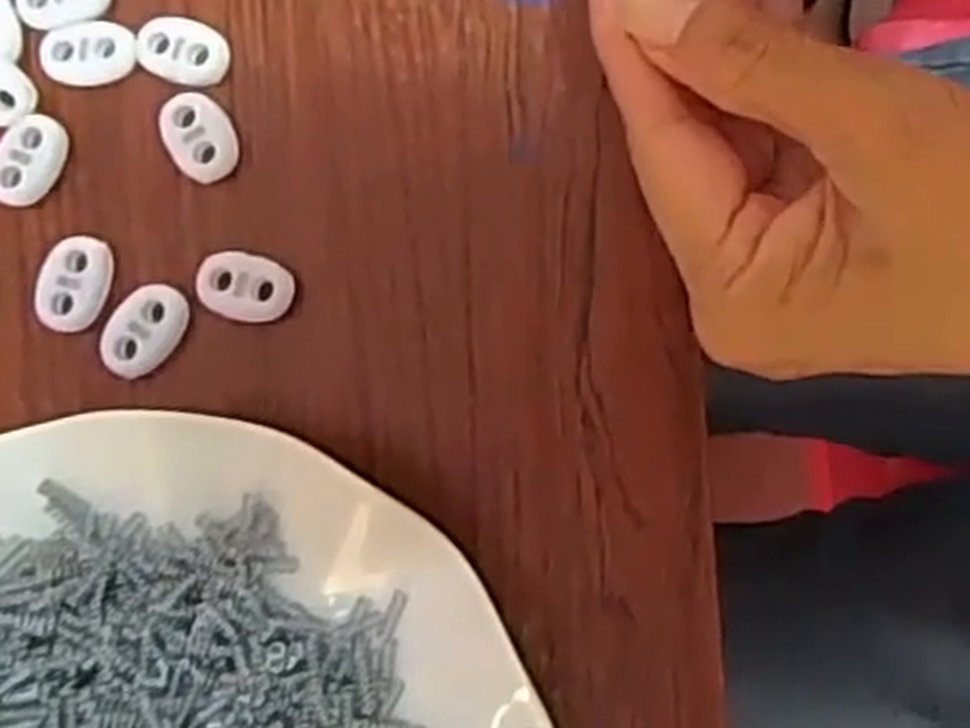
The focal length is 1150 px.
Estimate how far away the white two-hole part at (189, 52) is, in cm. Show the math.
Endpoints: (135, 53), (231, 53)
True size: about 2.3 cm
Size in the image = 231 - 135 = 96 px
Depth = focal length * true size / size in the image = 1150 * 2.3 / 96 = 27.6 cm
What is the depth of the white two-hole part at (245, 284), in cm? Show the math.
Endpoints: (194, 288), (296, 288)
True size: about 2.4 cm
Size in the image = 296 - 194 = 102 px
Depth = focal length * true size / size in the image = 1150 * 2.4 / 102 = 27.1 cm
